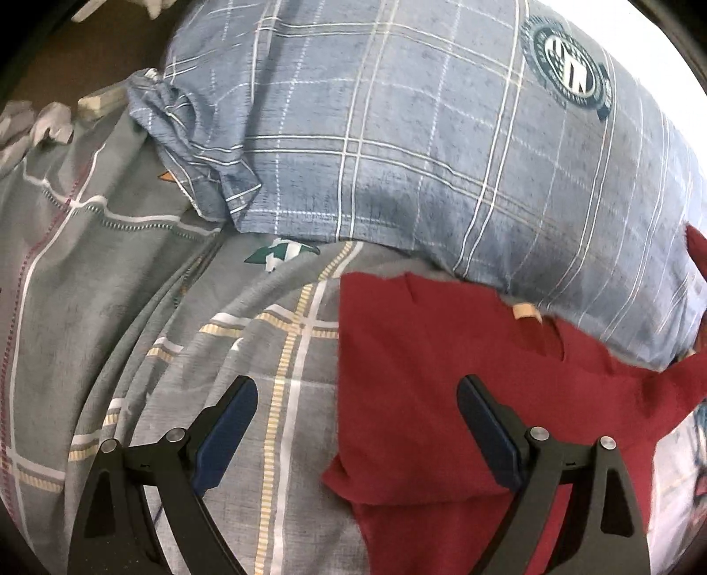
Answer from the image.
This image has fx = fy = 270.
Give the depth of the surface at (192, 163) relative to the camera. Answer in mm. A rough figure will do.

Around 231 millimeters

Give the depth of the surface at (146, 275) relative to the camera. Answer in mm. A rough figure will do.

Around 179 millimeters

Give the depth of the surface at (449, 202) relative to the camera. Answer in mm. A rough figure will do.

Around 263 millimeters

